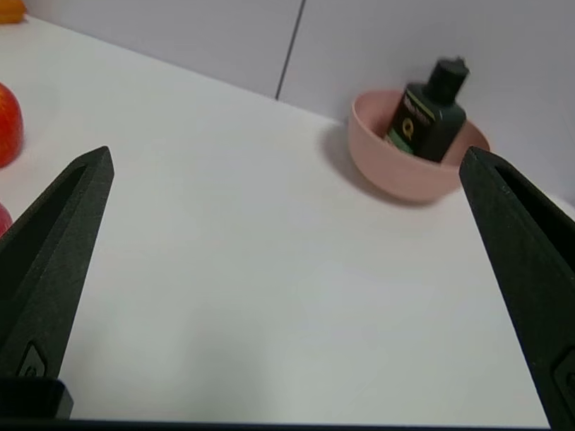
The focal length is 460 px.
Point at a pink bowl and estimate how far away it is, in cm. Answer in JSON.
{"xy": [419, 180], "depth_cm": 43.3}
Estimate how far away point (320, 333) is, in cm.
33.8
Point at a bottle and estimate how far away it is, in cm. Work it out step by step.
Location: (428, 119)
Opposite edges: (403, 92), (465, 118)
Span in the image = sqrt((465 - 403)^2 + (118 - 92)^2) = 67 px
Real span: about 6.3 cm
Distance from the camera = focal length * real span / span in the image = 460 * 6.3 / 67 = 43.3 cm
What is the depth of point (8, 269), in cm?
8.1
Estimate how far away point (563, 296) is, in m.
0.08
